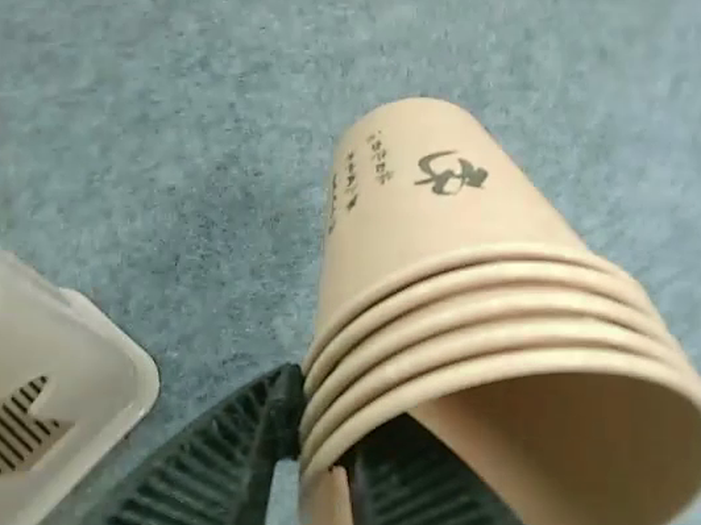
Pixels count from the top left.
The spot at <165, 229> is how far from the cups at <478, 324>? No need to be exact.
about 22 cm
The spot at <573, 307> is how far from the spot at <162, 211>? No need to be exact.
about 23 cm
The spot at <32, 25> is how far from the spot at <290, 438>? No need to be exact.
about 31 cm
The spot at <417, 483> is how far from the spot at <684, 183>? No need to be exact.
about 27 cm
The spot at <573, 307> is less than 7 cm from camera, true? (yes/no)
no
What distance is the cups at <478, 324> from the camera at? No need to be exact.
about 10 cm
